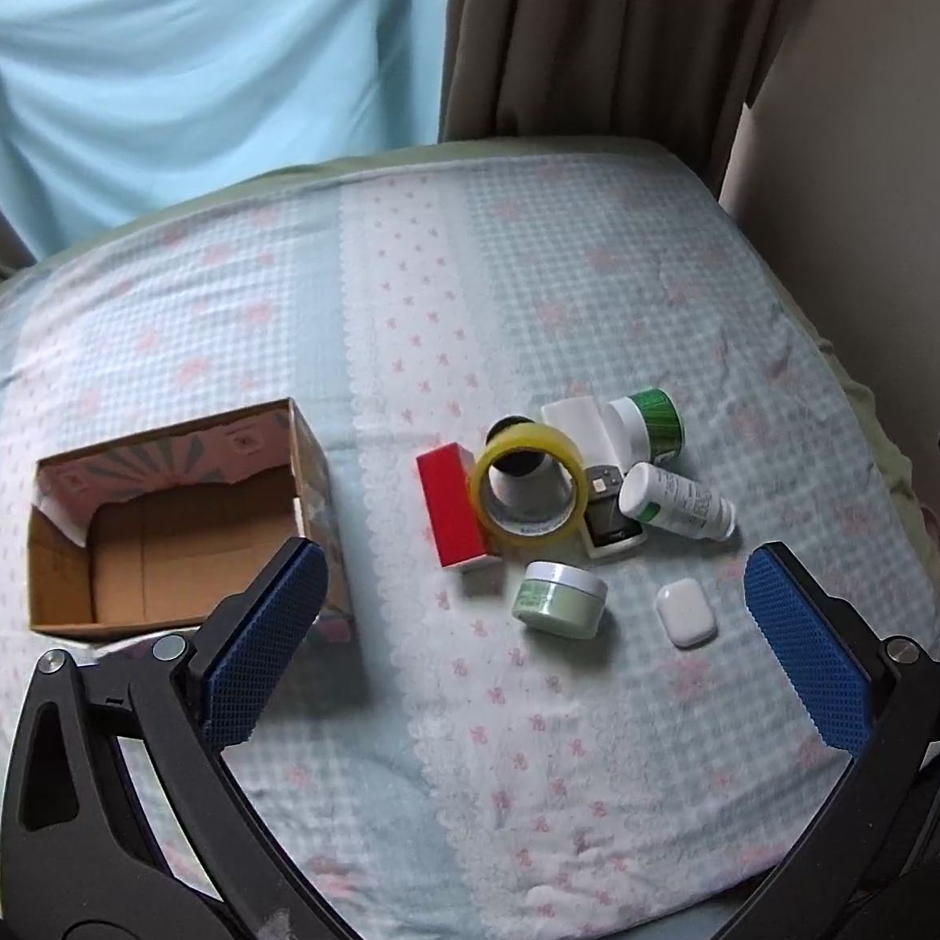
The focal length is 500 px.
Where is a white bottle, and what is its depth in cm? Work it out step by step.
Location: (676, 504)
Opposite edges: (670, 532), (691, 480)
Span in the image = √((691 - 670)² + (532 - 480)²) = 56 px
Real span ≈ 4.9 cm
Depth = focal length · real span / span in the image = 500 · 4.9 / 56 = 43.8 cm
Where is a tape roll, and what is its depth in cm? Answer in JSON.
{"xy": [531, 494], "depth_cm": 45.6}
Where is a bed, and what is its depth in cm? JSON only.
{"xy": [539, 249], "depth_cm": 62.7}
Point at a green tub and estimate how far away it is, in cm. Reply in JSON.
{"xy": [561, 599], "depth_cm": 34.7}
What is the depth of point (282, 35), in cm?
65.0
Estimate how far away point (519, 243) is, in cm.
63.0
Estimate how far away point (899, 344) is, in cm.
62.2
